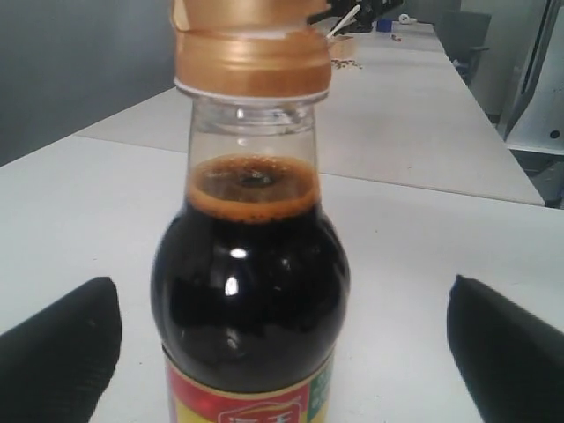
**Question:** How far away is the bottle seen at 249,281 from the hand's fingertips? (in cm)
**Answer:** 1.3 centimeters.

